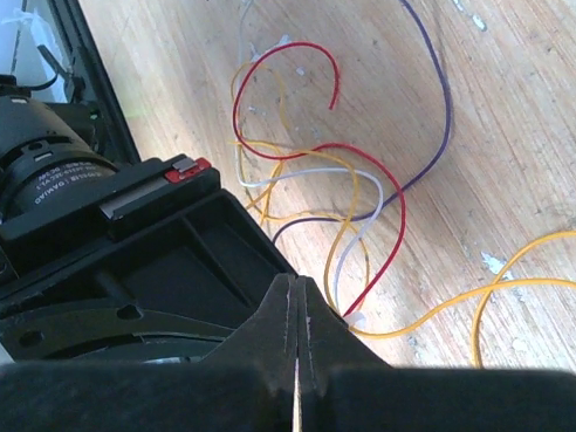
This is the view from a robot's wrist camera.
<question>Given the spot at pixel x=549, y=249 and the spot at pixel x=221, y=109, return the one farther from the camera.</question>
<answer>the spot at pixel x=221, y=109</answer>
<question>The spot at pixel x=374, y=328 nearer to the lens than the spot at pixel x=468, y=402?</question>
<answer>nope</answer>
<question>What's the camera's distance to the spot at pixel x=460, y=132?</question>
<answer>206 millimeters</answer>
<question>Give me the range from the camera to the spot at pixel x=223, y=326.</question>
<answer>175 millimeters</answer>
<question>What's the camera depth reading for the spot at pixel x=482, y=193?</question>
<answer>200 millimeters</answer>
